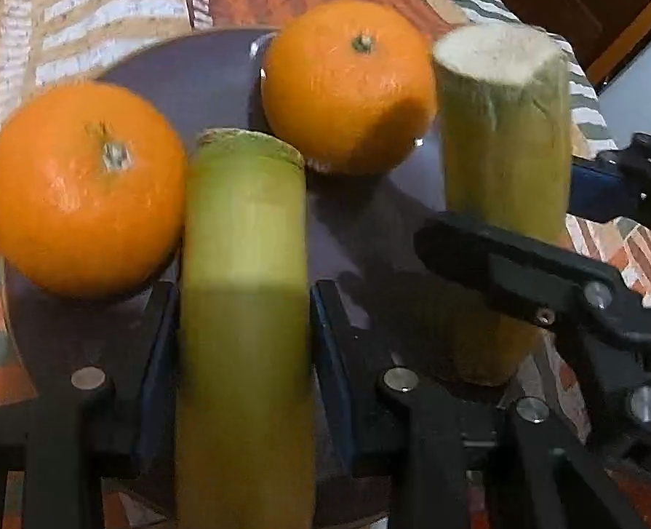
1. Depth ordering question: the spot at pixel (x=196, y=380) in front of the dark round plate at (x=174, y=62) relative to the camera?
Yes.
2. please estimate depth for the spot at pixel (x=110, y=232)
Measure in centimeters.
~10.2 centimeters.
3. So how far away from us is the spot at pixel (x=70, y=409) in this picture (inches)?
~2.6 inches.
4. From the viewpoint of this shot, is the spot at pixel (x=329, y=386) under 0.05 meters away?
No.
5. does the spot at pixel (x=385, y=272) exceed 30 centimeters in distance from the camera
No.
